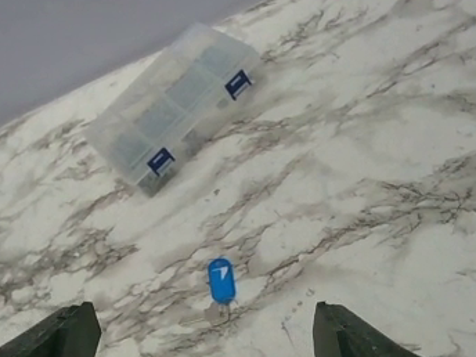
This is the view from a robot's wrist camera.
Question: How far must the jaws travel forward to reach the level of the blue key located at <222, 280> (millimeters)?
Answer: 222

